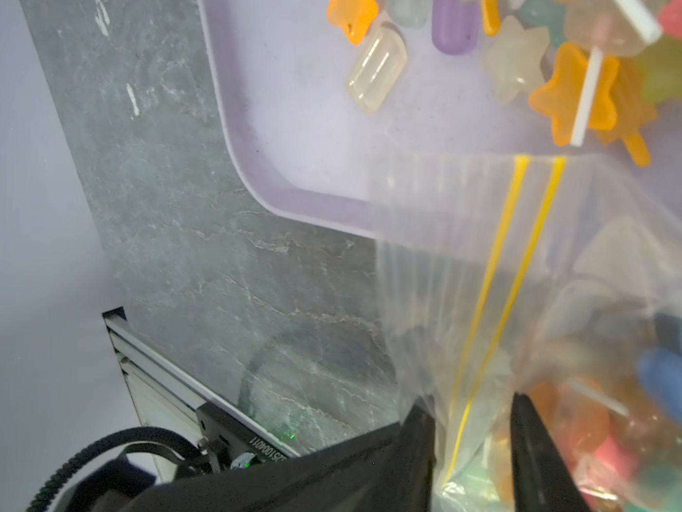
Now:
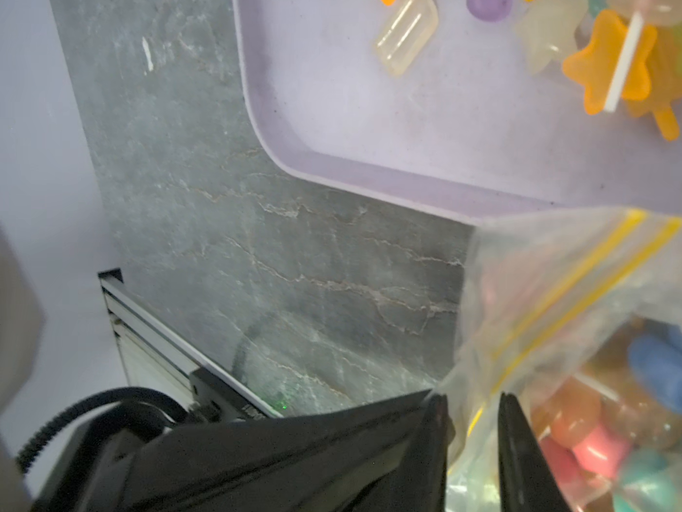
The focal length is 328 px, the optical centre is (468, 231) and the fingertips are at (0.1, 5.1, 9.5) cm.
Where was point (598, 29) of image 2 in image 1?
[560, 62]
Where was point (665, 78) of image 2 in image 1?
[631, 105]
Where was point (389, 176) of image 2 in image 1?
[371, 210]
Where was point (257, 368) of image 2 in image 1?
[261, 401]
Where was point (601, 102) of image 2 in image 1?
[568, 135]
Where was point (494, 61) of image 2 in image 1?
[464, 94]
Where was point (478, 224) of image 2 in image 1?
[461, 256]
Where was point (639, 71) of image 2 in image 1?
[604, 102]
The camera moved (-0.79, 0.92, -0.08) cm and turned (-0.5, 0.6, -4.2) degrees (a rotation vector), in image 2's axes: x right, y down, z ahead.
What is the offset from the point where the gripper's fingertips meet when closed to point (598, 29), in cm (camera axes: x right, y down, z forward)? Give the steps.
Same point in image 1: (560, 62)
Lens distortion: small
Without the rotation = (560, 62) rotated by (0.5, -0.6, 4.2) degrees = (569, 66)
Disparity in y = 66 - 29 = 37 px
Pixels from centre = 66 - 231 = -165 px
Depth = (focal length * move down - pixels from centre * move ahead) / disparity = (328 * 0.92 - (-165) * (-0.08)) / 37 = (301.76 - 13.2) / 37 = 288.56 / 37 = 7.8 cm
Right of the camera: about 3.1 cm
Down from the camera: about -4.5 cm
From the fingertips = (right, down, depth) - fingertips = (3.1, -4.5, 7.8) - (0.1, 5.1, 9.5) = (3.0, -9.6, -1.7) cm
Between the fingers? no
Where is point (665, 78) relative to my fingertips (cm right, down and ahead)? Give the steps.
Same point in image 1: (631, 105)
Lens distortion: small
Without the rotation = (631, 105) rotated by (0.5, -0.6, 4.2) degrees = (636, 115)
Disparity in y = 115 - 78 = 37 px
Pixels from centre = 115 - 231 = -116 px
Depth = (focal length * move down - pixels from centre * move ahead) / disparity = (328 * 0.92 - (-116) * (-0.08)) / 37 = (301.76 - 9.28) / 37 = 292.48 / 37 = 7.9 cm
Right of the camera: about 4.7 cm
Down from the camera: about -3.4 cm
From the fingertips = (right, down, depth) - fingertips = (4.7, -3.4, 7.9) - (0.1, 5.1, 9.5) = (4.6, -8.5, -1.6) cm
Between the fingers? no
